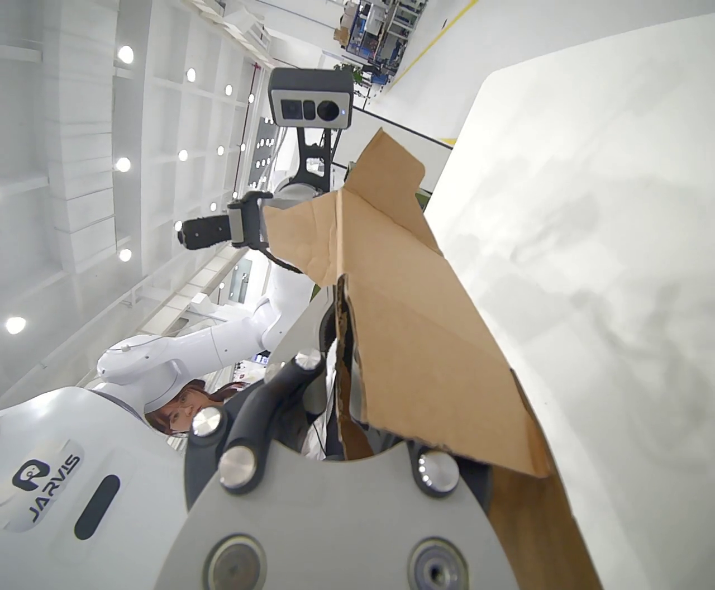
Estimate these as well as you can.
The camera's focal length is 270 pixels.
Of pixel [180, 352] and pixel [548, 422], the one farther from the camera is pixel [180, 352].
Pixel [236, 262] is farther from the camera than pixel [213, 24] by 2066 mm.
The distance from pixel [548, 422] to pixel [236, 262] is 6934 mm.
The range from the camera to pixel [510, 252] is 320 mm.
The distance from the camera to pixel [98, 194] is 3852 mm.
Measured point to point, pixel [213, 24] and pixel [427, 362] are 6772 mm apart.
